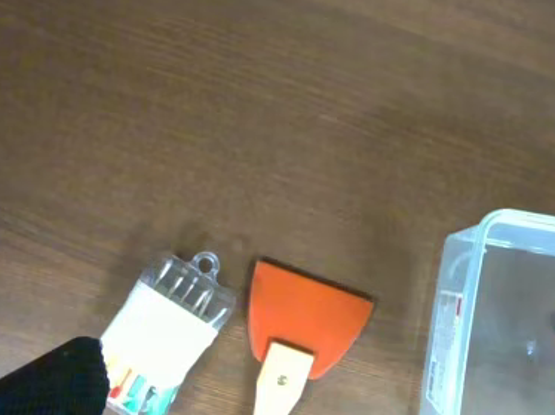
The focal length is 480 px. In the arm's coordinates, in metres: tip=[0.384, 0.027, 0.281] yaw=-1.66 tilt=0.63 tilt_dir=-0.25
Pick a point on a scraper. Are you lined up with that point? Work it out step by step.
Scraper: pixel (304, 322)
Going straight down, the gripper lands at: (295, 293)
Gap right in the picture ≈ 0.008 m
Gap up in the picture ≈ -0.021 m
Picture right, in the arm's axes = (cos(yaw), sin(yaw)) = (cos(-1.66), sin(-1.66)) = (-0.089, -0.996)
Picture up, in the arm's axes = (-sin(yaw), cos(yaw)) = (0.996, -0.089)
Move = gap right × picture right + gap up × picture up = 0.008 × (-0.089, -0.996) + (-0.021) × (0.996, -0.089) = (-0.022, -0.006) m
Goal = tip + move = (0.384, 0.027) + (-0.022, -0.006) = (0.362, 0.021) m
Length of the move = √((-0.022)² + (-0.006)²) = 0.023 m
Lined up (within 0.02 m)? 0.023 ≥ 0.02, so no
